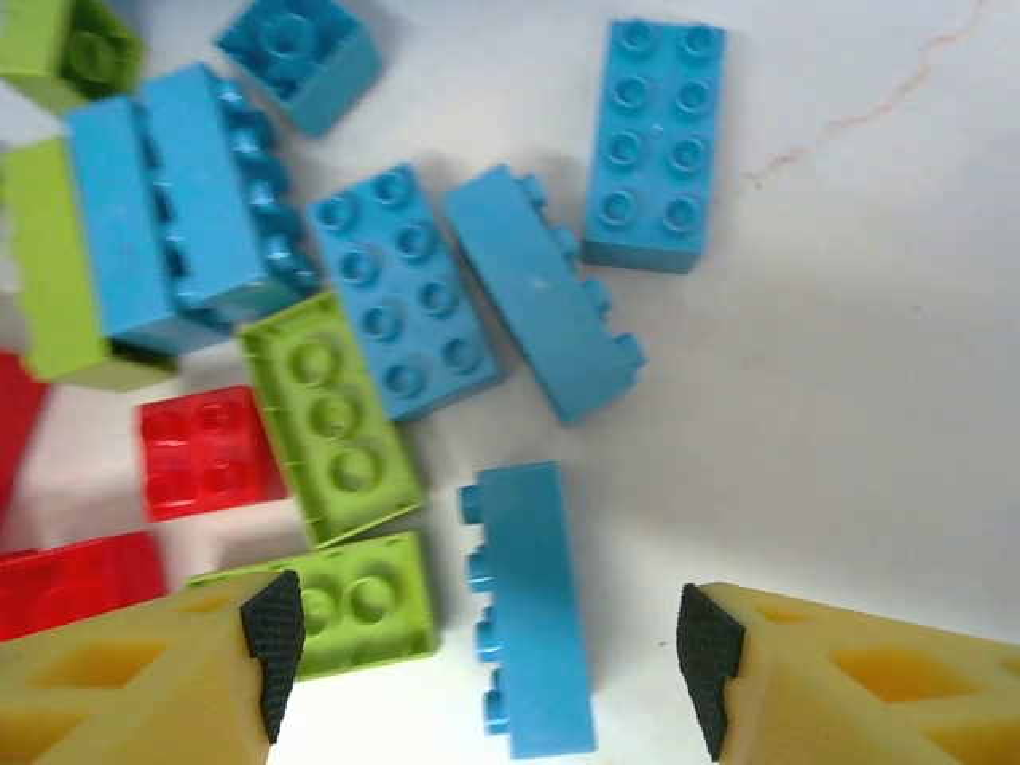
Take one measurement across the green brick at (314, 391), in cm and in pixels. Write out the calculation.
Physical size: about 6.3 cm
Opposite edges: (282, 313), (370, 525)
Size in pixels = sqrt((370 - 282)^2 + (525 - 313)^2) = 230 px
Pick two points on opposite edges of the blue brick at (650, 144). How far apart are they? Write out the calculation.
Physical size: about 3.0 cm
Opposite edges: (597, 138), (712, 151)
Size in pixels = sqrt((712 - 597)^2 + (151 - 138)^2) = 116 px
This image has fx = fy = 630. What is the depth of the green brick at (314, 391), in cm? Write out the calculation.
Depth = focal length * physical size / size in pixels = 630 * 6.3 / 230 = 17.3 cm
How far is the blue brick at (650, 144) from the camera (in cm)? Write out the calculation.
Depth = focal length * physical size / size in pixels = 630 * 3.0 / 116 = 16.3 cm
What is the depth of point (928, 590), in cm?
16.2
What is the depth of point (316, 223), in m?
0.167
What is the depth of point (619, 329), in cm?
17.7
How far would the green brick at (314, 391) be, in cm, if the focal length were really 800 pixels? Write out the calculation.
Depth = focal length * physical size / size in pixels = 800 * 6.3 / 230 = 21.9 cm
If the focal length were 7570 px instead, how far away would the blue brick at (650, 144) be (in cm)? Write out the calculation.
Depth = focal length * physical size / size in pixels = 7570 * 3.0 / 116 = 195.8 cm
